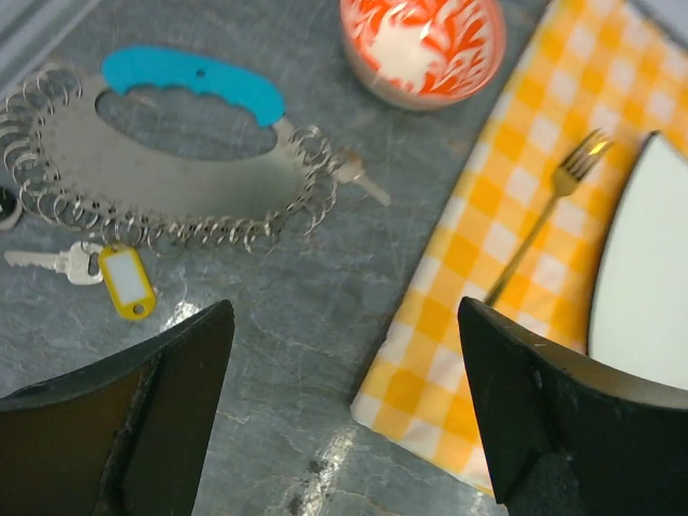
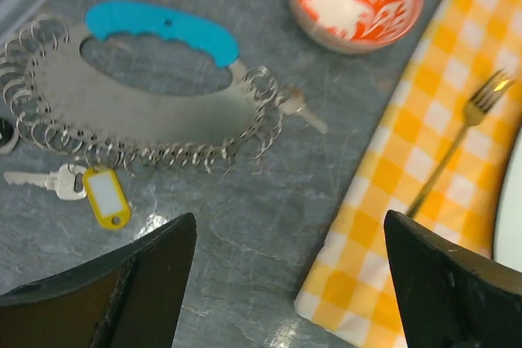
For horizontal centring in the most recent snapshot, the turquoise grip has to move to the right.
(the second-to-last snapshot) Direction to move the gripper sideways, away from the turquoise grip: right.
